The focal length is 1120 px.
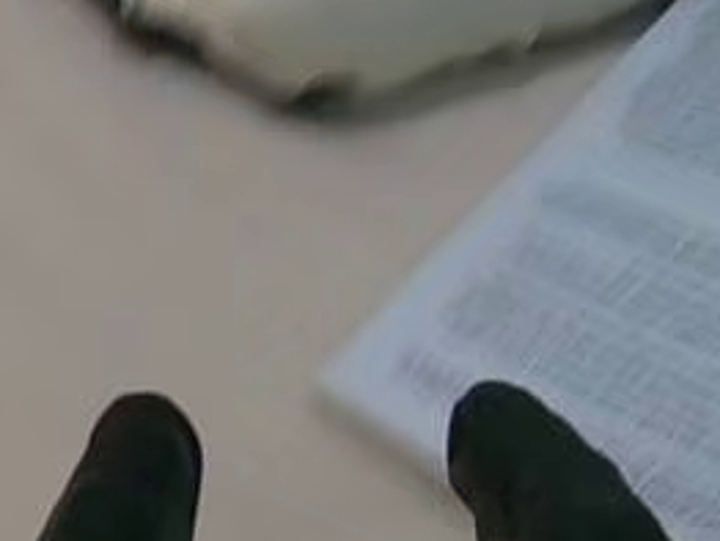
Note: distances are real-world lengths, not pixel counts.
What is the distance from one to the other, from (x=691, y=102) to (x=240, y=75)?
13.1 centimetres

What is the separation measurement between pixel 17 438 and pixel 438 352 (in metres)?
0.107

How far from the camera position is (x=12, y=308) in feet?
1.001

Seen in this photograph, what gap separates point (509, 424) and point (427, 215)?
19.8cm

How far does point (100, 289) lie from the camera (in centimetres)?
30.3

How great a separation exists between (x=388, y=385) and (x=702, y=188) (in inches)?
3.46

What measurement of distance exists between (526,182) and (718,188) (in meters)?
0.046

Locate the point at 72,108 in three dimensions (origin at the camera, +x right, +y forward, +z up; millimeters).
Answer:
(-93, 357, 52)

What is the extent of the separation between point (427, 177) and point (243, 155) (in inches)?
2.21

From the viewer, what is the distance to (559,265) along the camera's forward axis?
0.271m

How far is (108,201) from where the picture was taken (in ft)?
1.065

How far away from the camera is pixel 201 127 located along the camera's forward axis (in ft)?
1.104

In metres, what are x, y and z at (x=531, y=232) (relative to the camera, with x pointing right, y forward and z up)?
(0.042, 0.280, 0.009)

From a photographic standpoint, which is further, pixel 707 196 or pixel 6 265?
pixel 6 265

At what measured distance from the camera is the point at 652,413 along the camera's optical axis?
0.239 m

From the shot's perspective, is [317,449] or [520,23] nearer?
[317,449]

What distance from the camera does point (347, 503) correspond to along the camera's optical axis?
9.75 inches

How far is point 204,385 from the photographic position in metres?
0.275

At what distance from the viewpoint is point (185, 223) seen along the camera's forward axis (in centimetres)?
31.2

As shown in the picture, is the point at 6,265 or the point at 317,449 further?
the point at 6,265

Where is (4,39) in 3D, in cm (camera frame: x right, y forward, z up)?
(-12.8, 39.3, 8.3)
